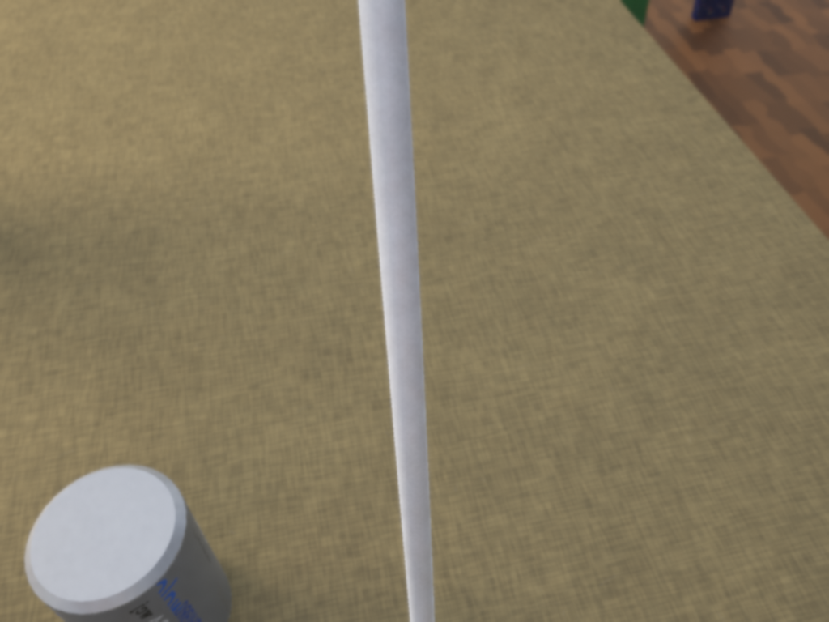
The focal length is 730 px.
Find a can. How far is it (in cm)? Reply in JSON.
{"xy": [125, 552], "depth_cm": 33.6}
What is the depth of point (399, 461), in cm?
16.4
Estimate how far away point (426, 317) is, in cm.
57.2
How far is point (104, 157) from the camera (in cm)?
72.4
